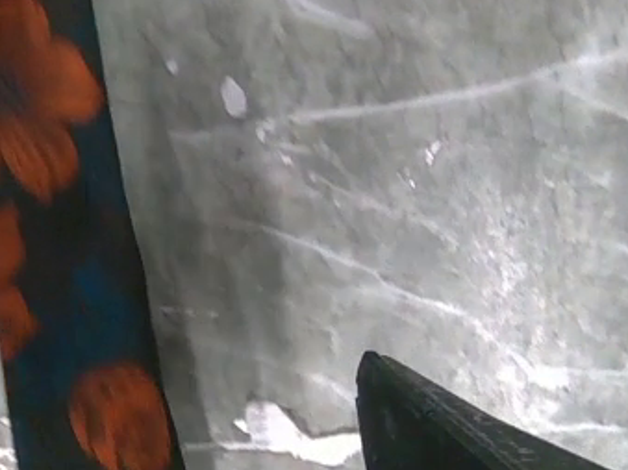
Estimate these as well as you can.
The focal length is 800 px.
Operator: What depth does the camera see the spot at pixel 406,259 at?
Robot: 19.3 centimeters
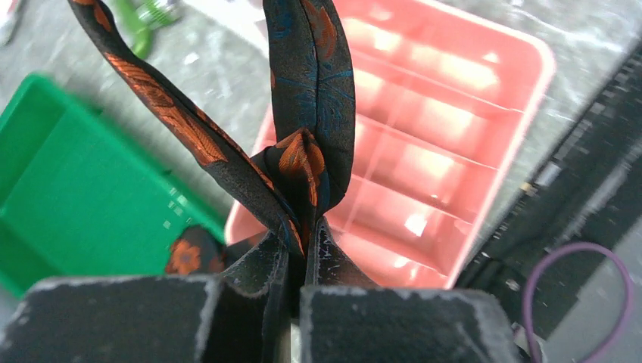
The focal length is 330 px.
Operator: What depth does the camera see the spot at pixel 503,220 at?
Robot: 39.6 centimeters
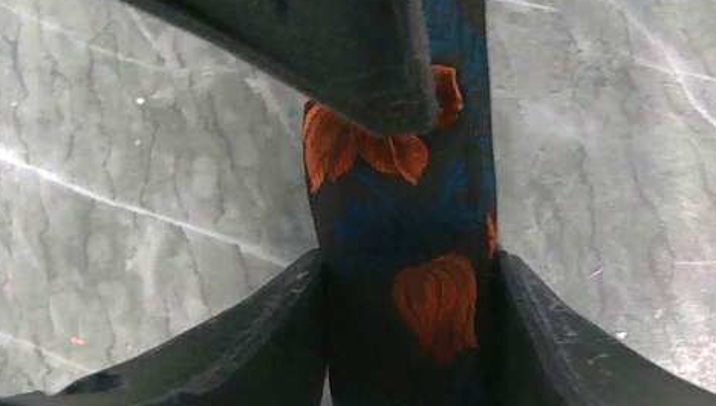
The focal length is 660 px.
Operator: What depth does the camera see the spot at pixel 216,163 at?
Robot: 16.6 centimeters
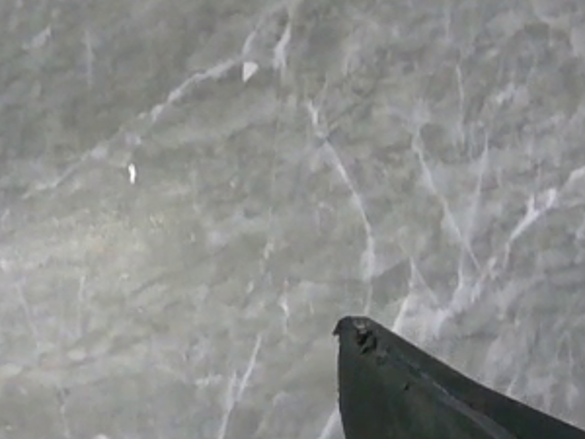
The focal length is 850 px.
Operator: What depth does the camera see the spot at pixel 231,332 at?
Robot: 40.6 centimeters
